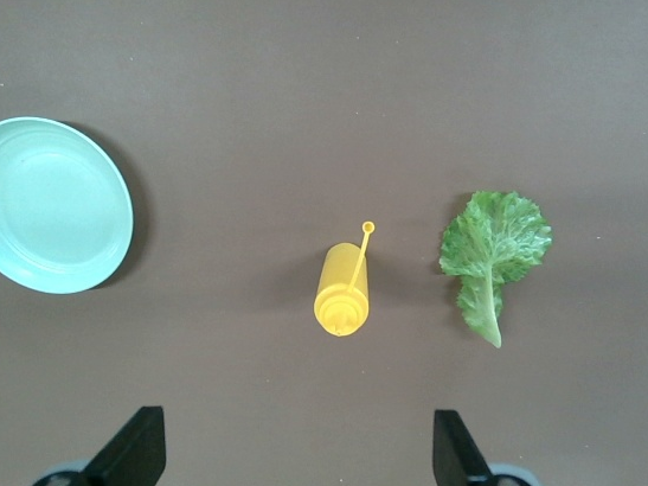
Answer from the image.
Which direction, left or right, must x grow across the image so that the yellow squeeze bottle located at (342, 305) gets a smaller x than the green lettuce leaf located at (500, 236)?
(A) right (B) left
A
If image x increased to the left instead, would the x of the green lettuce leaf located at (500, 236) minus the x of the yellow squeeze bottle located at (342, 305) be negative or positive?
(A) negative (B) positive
A
